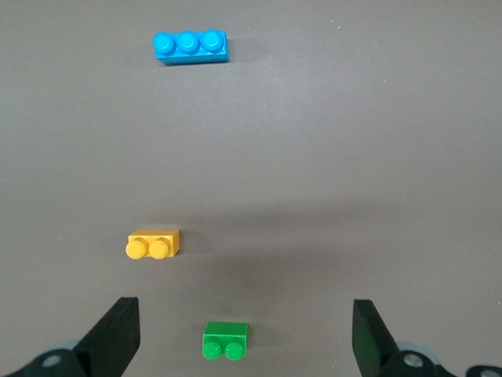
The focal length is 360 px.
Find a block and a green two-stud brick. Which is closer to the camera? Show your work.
Block: pixel (188, 47), depth ≈ 46.6 cm
Green two-stud brick: pixel (225, 338), depth ≈ 51.5 cm
Compare the depths: 46.6 < 51.5
Closer to the camera: block
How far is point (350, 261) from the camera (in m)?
0.548
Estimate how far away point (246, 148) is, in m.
0.532
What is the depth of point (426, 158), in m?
0.535
